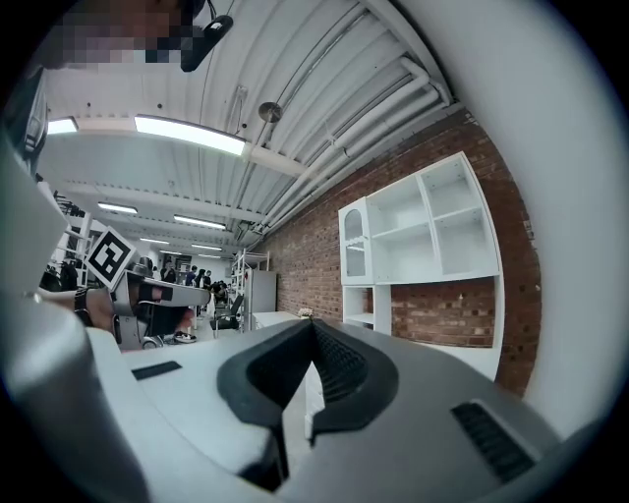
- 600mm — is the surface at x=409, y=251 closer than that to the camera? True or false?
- False.
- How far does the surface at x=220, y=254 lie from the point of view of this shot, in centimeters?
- 439.4cm.
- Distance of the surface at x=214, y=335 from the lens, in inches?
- 85.6in.
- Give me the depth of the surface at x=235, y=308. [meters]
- 2.448m.
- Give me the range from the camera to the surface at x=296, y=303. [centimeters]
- 226.5cm.
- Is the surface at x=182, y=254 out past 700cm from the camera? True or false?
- False.
